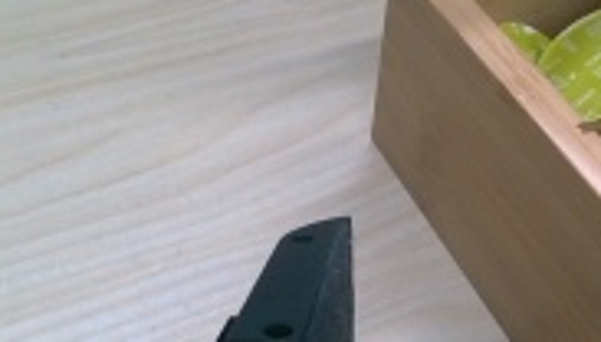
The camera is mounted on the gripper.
### Going by depth from the camera, is the box wall @ (504,195) the nearer one relative to the spot at (175,218)?
Yes

### Tell me the distance from the viewpoint to the spot at (119,31).
0.305 metres

### Which is the closer of the two, the spot at (513,97) or the spot at (382,241)?
The spot at (513,97)

